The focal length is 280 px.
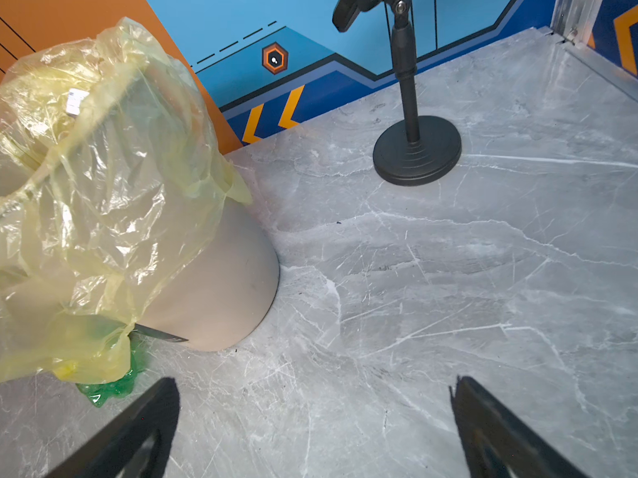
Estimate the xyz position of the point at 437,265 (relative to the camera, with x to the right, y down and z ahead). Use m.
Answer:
(0.125, 0.026, 0.302)

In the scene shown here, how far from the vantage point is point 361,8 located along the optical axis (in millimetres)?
247

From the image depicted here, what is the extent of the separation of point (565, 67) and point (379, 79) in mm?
261

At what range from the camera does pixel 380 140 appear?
409mm

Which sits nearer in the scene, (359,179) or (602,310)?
(602,310)

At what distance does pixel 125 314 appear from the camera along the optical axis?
165 millimetres

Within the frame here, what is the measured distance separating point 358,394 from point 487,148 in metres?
0.311

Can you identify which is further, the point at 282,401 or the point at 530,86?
the point at 530,86

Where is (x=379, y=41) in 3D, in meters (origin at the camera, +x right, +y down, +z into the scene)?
(0.100, -0.308, 0.459)

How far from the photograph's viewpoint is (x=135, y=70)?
0.168 metres

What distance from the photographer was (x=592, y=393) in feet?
0.701

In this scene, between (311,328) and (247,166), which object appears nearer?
(311,328)

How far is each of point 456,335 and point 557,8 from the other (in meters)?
0.519

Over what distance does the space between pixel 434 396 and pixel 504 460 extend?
0.196m

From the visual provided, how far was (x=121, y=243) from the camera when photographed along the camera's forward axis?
0.482 ft

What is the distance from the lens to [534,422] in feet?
0.710

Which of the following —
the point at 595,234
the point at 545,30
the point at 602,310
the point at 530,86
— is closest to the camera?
the point at 602,310

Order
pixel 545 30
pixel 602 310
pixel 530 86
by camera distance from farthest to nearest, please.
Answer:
pixel 545 30
pixel 530 86
pixel 602 310

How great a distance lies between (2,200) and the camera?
5.41 inches

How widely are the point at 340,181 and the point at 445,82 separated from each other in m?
0.231

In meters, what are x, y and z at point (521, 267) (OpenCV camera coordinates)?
(0.193, 0.025, 0.273)

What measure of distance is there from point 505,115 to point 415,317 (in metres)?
0.285

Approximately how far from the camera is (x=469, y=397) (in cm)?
8.7
